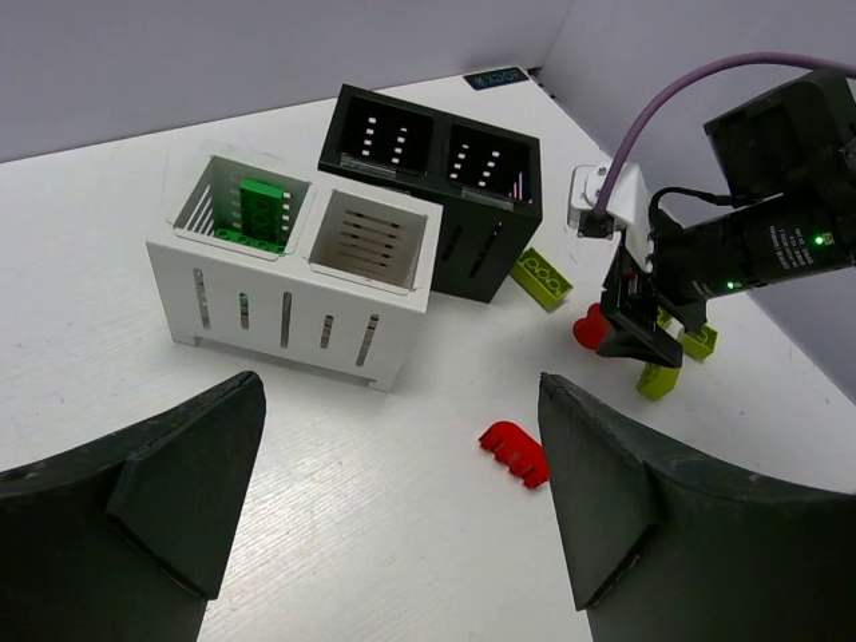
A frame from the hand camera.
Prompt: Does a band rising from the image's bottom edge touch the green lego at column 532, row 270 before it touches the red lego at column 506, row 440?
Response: no

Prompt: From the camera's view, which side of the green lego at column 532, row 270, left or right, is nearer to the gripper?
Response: left

